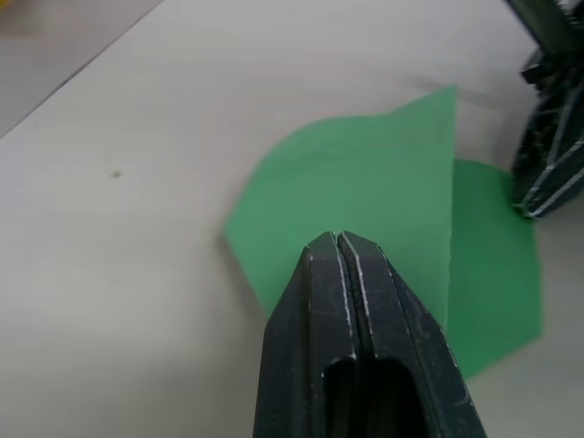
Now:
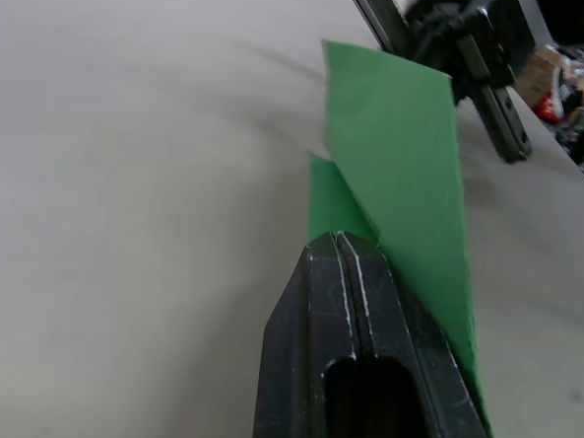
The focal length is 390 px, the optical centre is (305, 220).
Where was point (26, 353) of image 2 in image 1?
[216, 308]
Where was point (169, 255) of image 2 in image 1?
hidden
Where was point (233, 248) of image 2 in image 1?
hidden
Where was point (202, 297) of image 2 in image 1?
hidden
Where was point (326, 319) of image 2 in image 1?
on the gripper
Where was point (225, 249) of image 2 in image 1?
hidden
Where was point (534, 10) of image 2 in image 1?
out of view
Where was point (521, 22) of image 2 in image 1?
out of view
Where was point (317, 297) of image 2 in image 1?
on the gripper
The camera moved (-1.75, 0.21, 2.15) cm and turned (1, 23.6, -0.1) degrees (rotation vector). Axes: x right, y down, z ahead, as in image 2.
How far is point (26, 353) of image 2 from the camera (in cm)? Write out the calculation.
In image 1: (216, 308)
Lens distortion: small
With the camera's turn undone = (216, 308) rotated by (-1, -23.6, 0.1) degrees = (16, 334)
Shift in y = 334 − 353 = -19 px
Pixels from centre = 334 − 220 = 114 px
Depth = (focal length × move down − pixels from centre × move ahead) ÷ shift = (390 × 0.21 − 114 × 2.15) ÷ (-19) = (81.9 − 245.1) ÷ (-19) = -163.2 ÷ (-19) = 8.6 cm
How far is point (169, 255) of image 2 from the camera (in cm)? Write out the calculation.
In image 1: hidden, so can't triangulate
Estimated depth ≈ 10.8 cm
